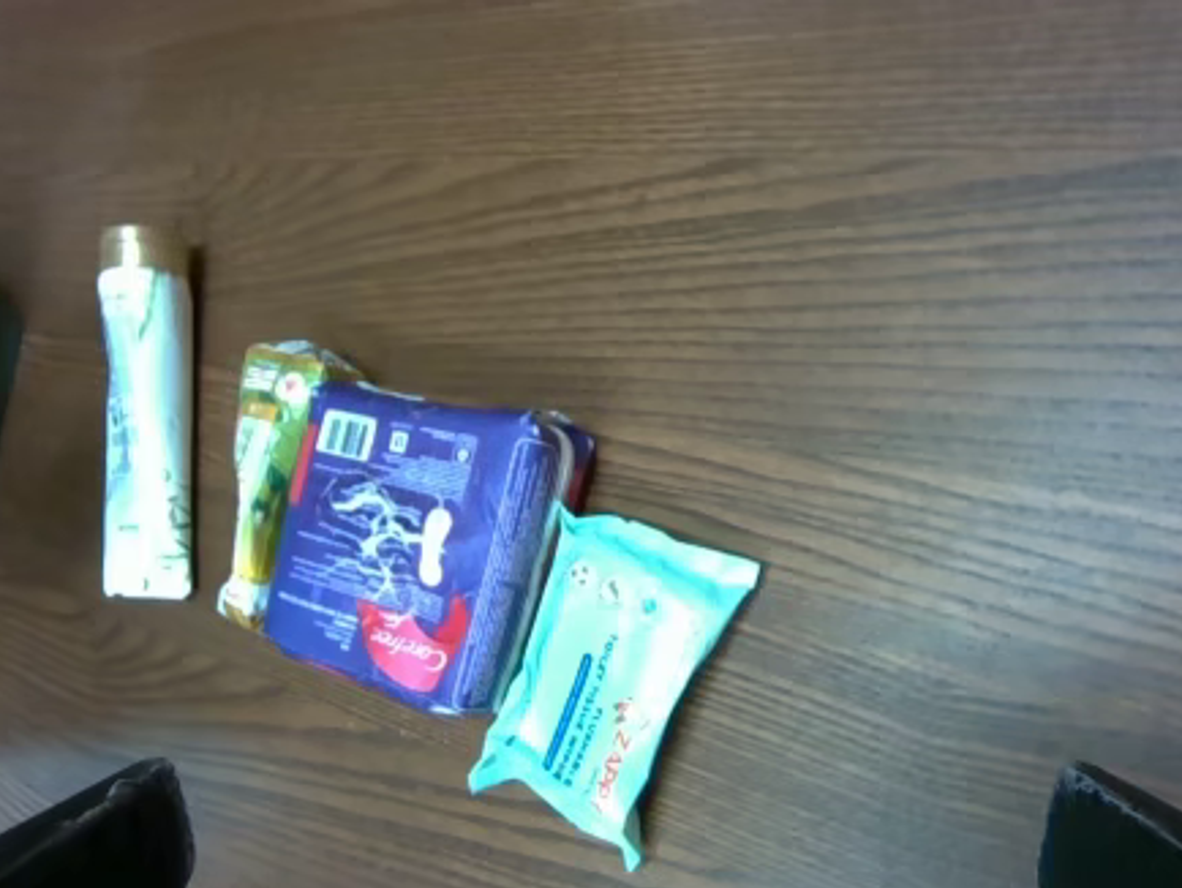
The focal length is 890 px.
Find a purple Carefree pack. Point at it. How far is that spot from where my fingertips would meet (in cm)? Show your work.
Where the fingertips would meet: pixel (608, 810), depth ≈ 9.5 cm
Purple Carefree pack: pixel (434, 480), depth ≈ 35.7 cm
Ahead = object depth − fingertip depth = 35.7 − 9.5 = 26.2 cm
Right of the fingertips ≈ -7.1 cm
Down from the fingertips ≈ -3.7 cm
Straight-line distance = √(ahead² + right² + down²) = √(26.2² + (-7.1)² + (-3.7)²) = 27.4 cm
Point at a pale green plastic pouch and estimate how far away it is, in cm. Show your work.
Location: (646, 595)
Edge pixels: (566, 816), (661, 534)
Apparent span = √((661 − 566)² + (816 − 534)²) = 298 px
True span ≈ 11.7 cm
Distance = focal length × true span / apparent span = 890 × 11.7 / 298 = 34.9 cm
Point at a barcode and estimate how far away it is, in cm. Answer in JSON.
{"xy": [349, 431], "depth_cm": 38.4}
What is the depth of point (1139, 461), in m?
0.291
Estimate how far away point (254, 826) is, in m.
0.456
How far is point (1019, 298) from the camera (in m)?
0.315
